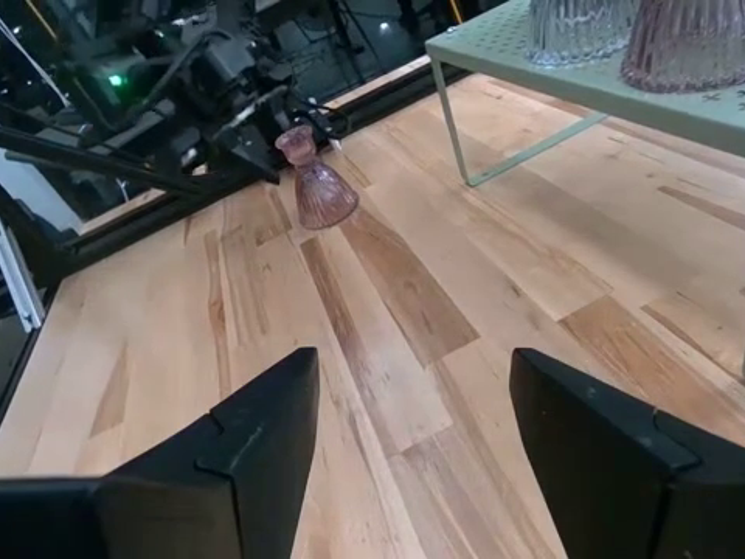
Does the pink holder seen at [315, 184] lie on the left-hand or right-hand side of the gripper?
left
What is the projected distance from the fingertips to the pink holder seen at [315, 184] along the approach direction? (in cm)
42.8 cm
